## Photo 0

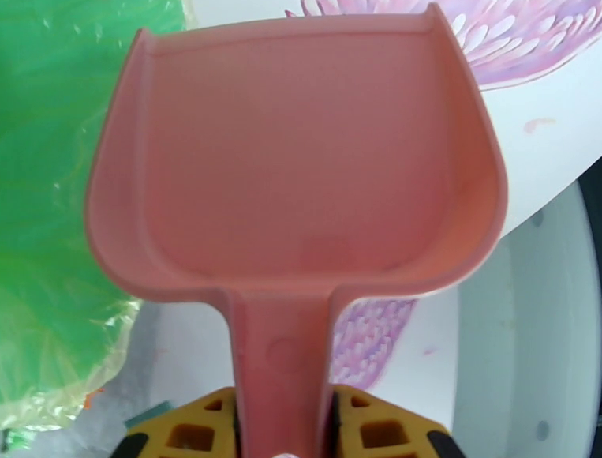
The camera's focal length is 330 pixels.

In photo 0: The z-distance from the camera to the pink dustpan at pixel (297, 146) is 120 millimeters.
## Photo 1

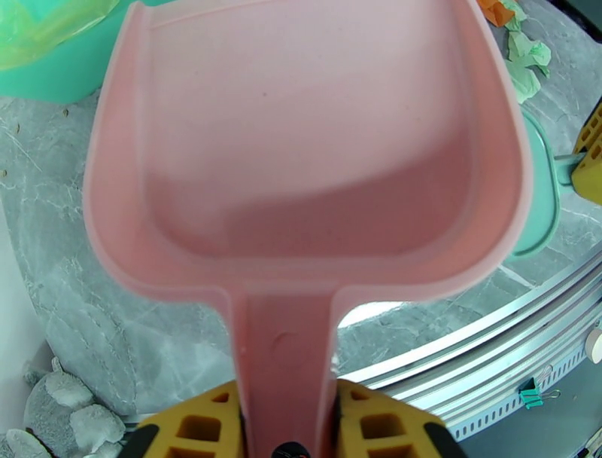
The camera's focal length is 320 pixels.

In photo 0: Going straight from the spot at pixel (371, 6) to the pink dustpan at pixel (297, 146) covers 306 millimeters.
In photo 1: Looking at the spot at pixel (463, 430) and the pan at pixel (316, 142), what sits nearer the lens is the pan at pixel (316, 142).
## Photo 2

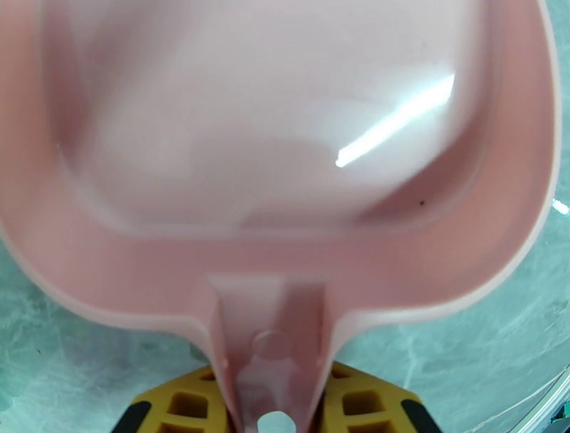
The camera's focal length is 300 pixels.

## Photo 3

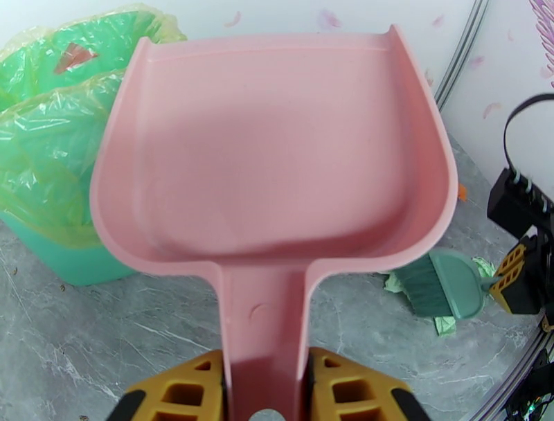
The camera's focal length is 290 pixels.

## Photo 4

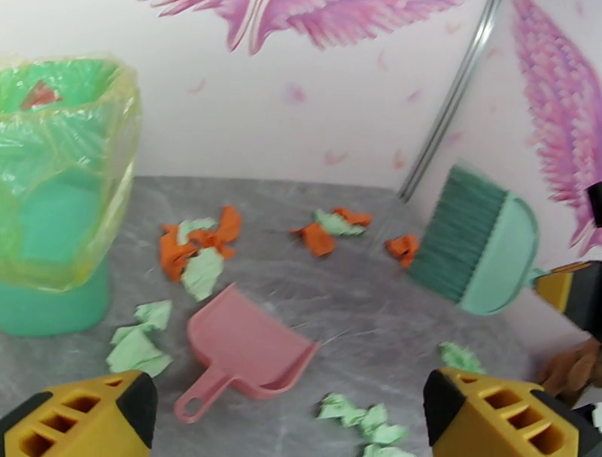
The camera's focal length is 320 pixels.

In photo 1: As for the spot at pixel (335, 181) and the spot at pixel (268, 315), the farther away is the spot at pixel (335, 181).
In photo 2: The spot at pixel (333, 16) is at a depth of 63 millimeters.
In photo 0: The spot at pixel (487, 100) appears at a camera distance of 403 millimeters.
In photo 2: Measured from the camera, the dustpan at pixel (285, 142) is 72 millimeters away.
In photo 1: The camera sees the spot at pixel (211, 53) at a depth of 101 millimeters.
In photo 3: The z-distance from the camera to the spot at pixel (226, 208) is 117 millimeters.
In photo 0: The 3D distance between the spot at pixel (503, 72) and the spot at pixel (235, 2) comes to 358 millimeters.
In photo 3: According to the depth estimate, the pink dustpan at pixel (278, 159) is 119 millimeters from the camera.
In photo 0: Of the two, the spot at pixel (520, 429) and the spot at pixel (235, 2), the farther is the spot at pixel (520, 429).
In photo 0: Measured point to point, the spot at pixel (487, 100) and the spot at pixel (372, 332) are 728 millimeters apart.
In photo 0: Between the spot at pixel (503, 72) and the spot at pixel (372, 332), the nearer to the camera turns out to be the spot at pixel (503, 72).
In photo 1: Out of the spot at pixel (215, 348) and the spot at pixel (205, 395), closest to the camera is the spot at pixel (205, 395).
